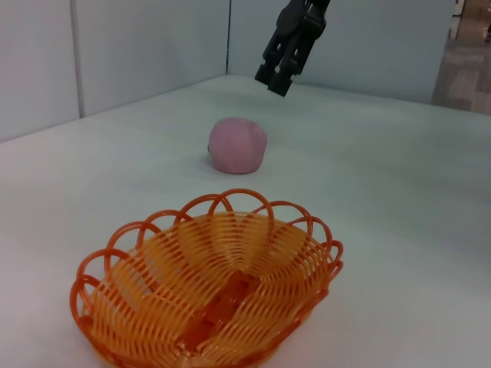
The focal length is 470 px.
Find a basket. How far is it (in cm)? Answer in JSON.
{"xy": [209, 293], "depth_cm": 27.4}
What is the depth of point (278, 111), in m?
0.66
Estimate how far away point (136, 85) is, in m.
0.64
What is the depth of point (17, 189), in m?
0.39
